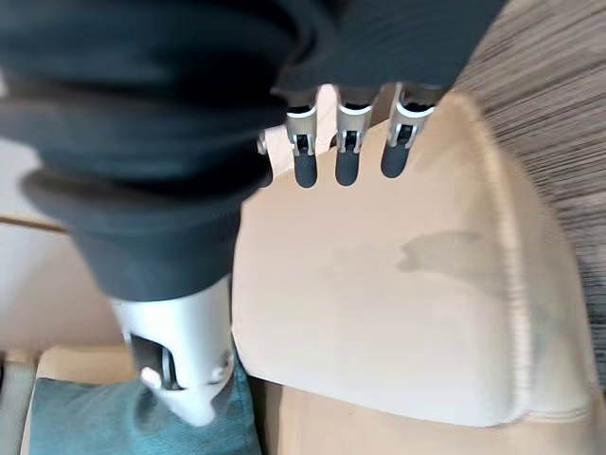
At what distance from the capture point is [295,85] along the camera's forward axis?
7.0 centimetres

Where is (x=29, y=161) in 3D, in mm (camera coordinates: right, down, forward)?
(-654, -206, 750)

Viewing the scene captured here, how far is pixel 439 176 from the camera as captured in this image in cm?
22.4

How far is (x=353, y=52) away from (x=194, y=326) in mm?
100

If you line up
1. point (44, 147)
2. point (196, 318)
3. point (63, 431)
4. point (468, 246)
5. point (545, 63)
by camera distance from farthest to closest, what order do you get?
point (545, 63), point (63, 431), point (468, 246), point (196, 318), point (44, 147)

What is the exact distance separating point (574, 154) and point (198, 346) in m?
0.704

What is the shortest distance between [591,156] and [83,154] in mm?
729

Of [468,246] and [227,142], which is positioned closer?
[227,142]

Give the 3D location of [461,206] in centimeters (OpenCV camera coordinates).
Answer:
(12.2, -2.6, 21.3)

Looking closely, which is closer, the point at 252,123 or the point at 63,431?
the point at 252,123

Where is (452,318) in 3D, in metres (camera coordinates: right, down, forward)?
(0.115, 0.053, 0.213)

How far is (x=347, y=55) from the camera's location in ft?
0.216

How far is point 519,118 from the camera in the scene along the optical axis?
59.4 cm

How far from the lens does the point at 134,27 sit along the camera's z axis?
4.6cm

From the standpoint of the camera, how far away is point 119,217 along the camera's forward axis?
0.070 metres

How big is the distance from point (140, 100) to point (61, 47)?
0.045 feet

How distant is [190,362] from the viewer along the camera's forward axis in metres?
0.121

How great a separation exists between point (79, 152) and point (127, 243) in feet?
0.084

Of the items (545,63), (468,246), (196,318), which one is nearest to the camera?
(196,318)

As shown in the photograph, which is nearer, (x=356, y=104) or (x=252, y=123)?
(x=252, y=123)

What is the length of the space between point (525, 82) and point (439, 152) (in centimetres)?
57.0

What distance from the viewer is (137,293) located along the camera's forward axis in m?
0.098

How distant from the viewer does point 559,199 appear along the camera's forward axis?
0.532m
